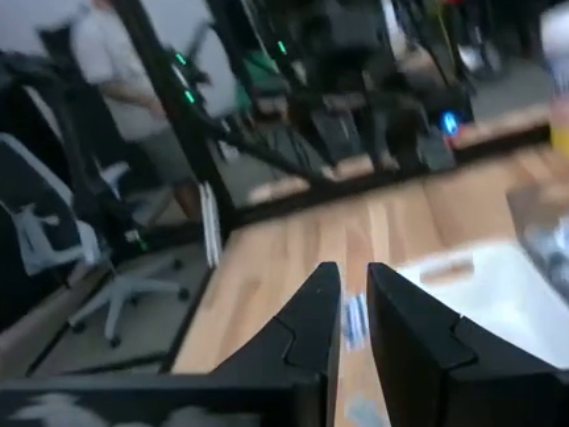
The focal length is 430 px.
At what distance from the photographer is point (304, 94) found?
1.357 feet

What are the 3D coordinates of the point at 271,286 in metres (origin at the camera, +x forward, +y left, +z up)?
(0.646, 0.017, -0.109)

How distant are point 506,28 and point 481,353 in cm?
418.1

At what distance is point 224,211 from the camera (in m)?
0.854

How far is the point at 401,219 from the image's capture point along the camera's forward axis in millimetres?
676

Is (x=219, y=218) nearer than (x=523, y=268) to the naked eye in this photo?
No

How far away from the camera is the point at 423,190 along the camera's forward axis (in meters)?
0.734

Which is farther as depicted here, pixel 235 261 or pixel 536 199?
pixel 235 261

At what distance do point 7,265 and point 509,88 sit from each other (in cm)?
374.5

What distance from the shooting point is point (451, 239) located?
0.581 m

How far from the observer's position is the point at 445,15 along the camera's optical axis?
3.448m

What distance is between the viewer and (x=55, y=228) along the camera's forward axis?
2.120 m

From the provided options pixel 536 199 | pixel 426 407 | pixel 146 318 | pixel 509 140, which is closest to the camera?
pixel 426 407

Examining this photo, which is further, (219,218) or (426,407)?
(219,218)

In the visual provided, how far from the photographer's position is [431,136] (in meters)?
0.805

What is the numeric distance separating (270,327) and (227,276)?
0.663 metres

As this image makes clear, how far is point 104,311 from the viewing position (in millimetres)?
2573

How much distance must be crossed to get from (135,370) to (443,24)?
11.094 ft

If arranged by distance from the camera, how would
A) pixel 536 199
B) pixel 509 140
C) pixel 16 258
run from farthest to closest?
pixel 16 258, pixel 509 140, pixel 536 199

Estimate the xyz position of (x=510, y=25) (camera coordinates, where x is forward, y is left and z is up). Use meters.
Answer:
(3.448, -1.905, 1.584)

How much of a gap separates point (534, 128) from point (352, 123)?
1.579 ft

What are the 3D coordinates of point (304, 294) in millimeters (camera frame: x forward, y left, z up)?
(86, -4, -16)

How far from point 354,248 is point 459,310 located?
0.231 meters
